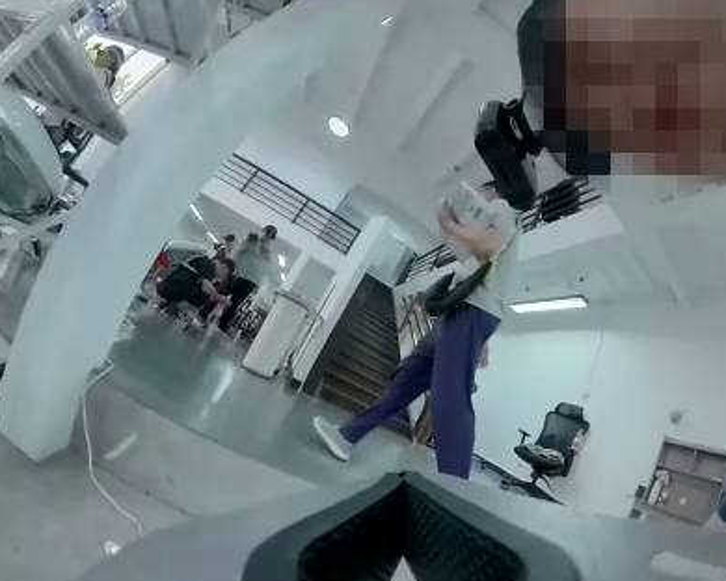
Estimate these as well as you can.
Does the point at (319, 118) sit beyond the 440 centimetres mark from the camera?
Yes
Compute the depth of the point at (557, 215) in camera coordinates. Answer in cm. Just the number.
303
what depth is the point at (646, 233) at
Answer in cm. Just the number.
157
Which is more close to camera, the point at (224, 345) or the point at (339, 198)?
point at (224, 345)
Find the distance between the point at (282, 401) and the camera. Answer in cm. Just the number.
183
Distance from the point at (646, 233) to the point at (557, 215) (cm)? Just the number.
156
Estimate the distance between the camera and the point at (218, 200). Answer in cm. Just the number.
641
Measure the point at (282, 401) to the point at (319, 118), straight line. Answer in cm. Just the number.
704
